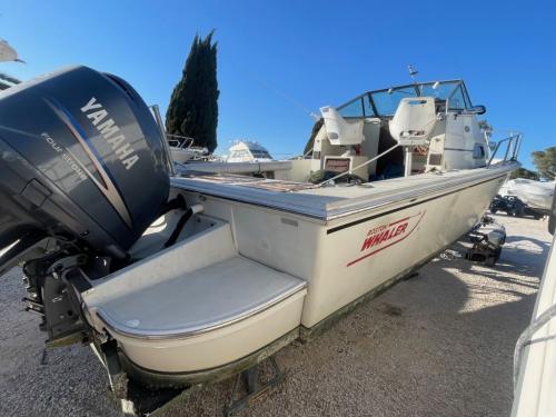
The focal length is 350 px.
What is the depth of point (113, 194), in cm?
352.7
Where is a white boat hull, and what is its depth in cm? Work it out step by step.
Position in the image: (284, 259)
Opposite edges: (97, 329), (504, 179)
Span in the image = √((504 − 97)² + (329 − 179)²) = 434 px
Actual span ≈ 444.7 cm
Distance from the camera = focal length × actual span ÷ span in the image = 350 × 444.7 ÷ 434 = 358.6 cm
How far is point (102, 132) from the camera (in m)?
3.44
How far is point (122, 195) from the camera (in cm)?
362.1
